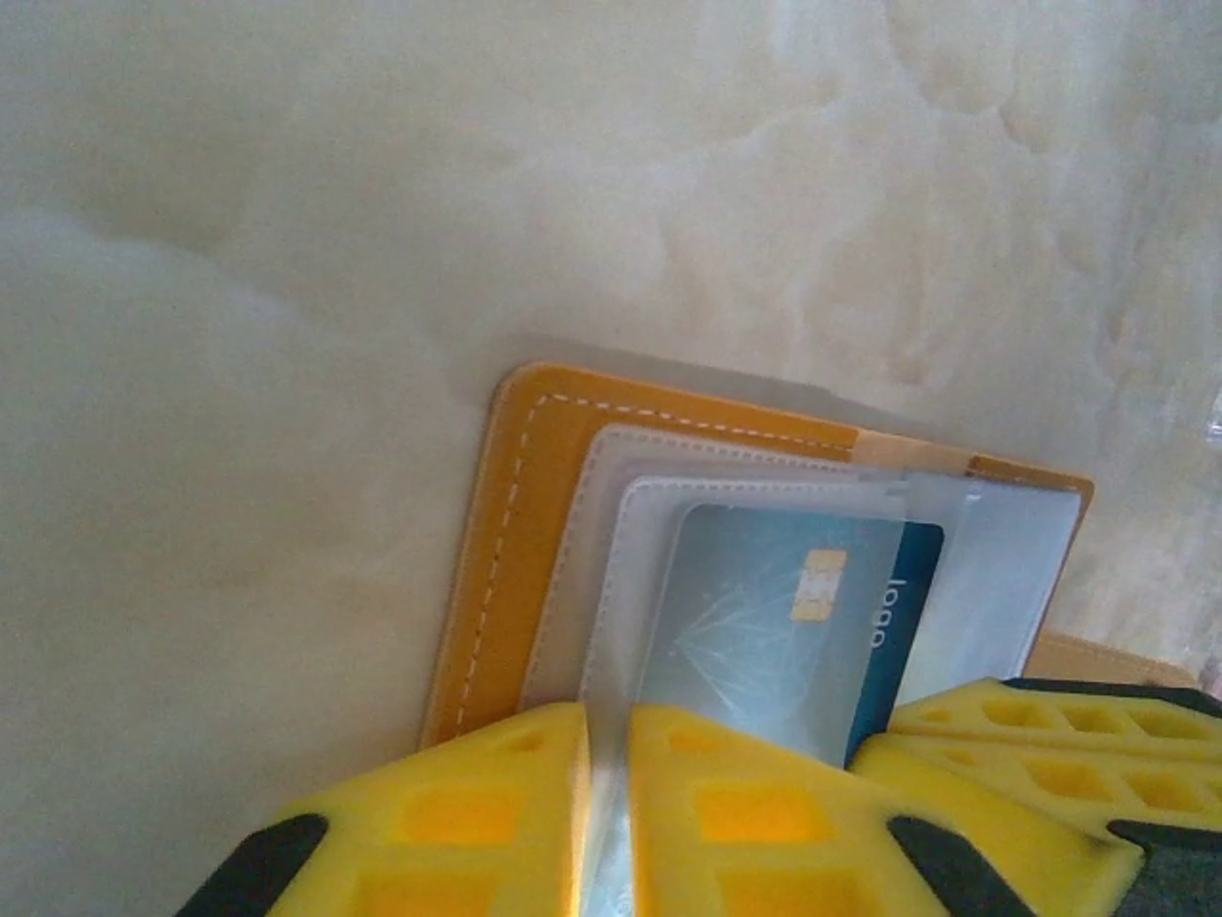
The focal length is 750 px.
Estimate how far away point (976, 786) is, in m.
0.111
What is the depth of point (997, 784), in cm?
11.1
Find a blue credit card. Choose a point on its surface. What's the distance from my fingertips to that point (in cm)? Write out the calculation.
Where the fingertips would meet: pixel (604, 739), depth ≈ 9.4 cm
Blue credit card: pixel (898, 619), depth ≈ 12.2 cm
Forward = object depth - fingertip depth = 12.2 - 9.4 = 2.8 cm
Right of the fingertips ≈ 4.8 cm
Down from the fingertips ≈ -0.9 cm
Straight-line distance = √(forward² + right² + down²) = √(2.8² + 4.8² + (-0.9)²) = 5.6 cm
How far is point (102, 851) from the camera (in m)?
0.067
